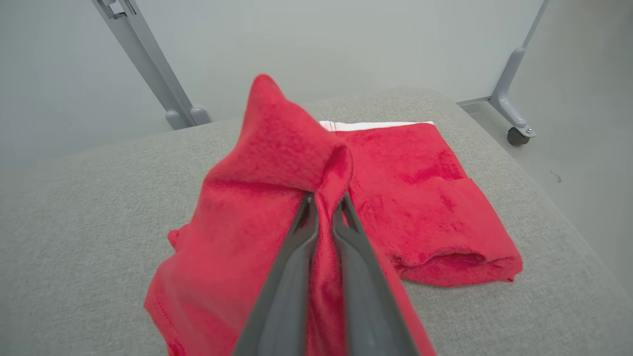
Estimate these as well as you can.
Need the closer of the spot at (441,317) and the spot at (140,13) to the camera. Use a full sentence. Between the spot at (441,317) and the spot at (140,13), the one that comes first in depth is the spot at (441,317).
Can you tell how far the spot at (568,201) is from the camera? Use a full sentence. In camera coordinates, the spot at (568,201) has a depth of 26 inches.
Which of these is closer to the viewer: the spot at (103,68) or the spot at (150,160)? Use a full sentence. The spot at (103,68) and the spot at (150,160) differ in depth, and the closer of them is the spot at (150,160).
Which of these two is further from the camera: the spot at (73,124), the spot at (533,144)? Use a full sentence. Between the spot at (533,144) and the spot at (73,124), the one that lies farther from the camera is the spot at (533,144).
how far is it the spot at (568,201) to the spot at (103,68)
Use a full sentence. The Euclidean distance from the spot at (568,201) to the spot at (103,68) measures 49 inches.
